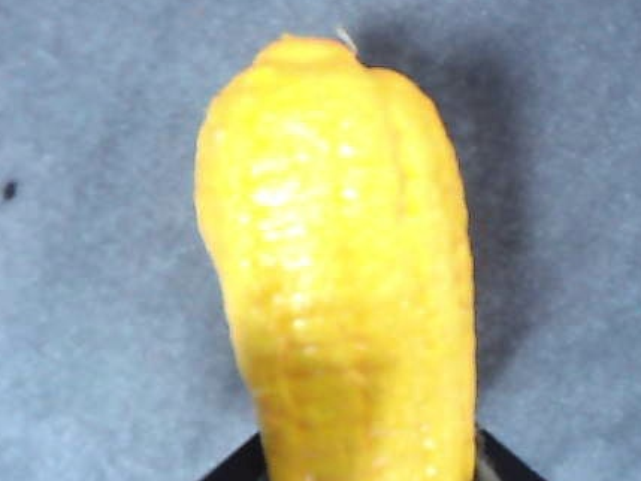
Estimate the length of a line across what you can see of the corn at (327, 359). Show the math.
True size ~ 3.7 cm
Edges: (239, 369), (473, 344)
Size in the image = sqrt((473 - 239)**2 + (369 - 344)**2) = 235 px
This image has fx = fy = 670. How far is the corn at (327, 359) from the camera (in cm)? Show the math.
Distance from the camera = focal length * true size / size in the image = 670 * 3.7 / 235 = 10.5 cm
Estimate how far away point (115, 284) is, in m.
0.14
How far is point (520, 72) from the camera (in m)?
0.13
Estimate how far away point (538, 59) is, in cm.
12.7
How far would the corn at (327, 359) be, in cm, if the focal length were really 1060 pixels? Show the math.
Distance from the camera = focal length * true size / size in the image = 1060 * 3.7 / 235 = 16.7 cm
